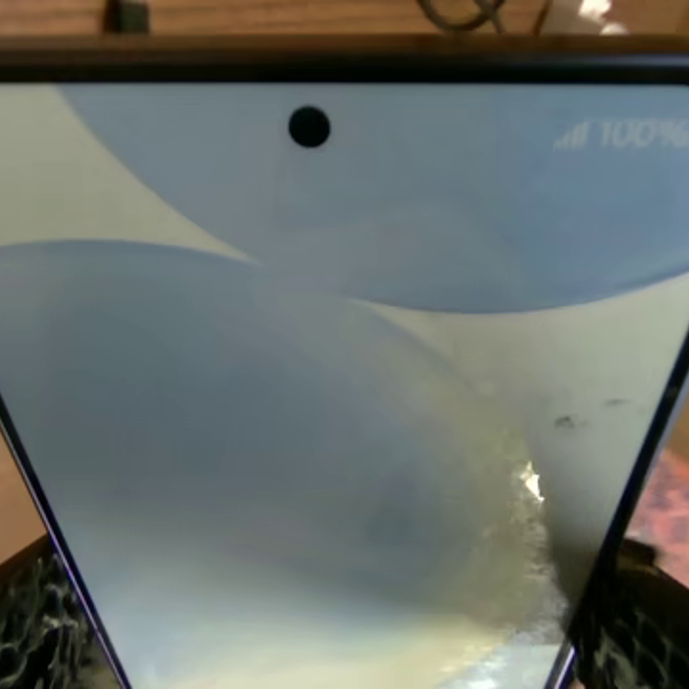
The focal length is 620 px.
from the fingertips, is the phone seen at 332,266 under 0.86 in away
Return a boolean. False
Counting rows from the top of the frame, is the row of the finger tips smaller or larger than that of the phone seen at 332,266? Larger
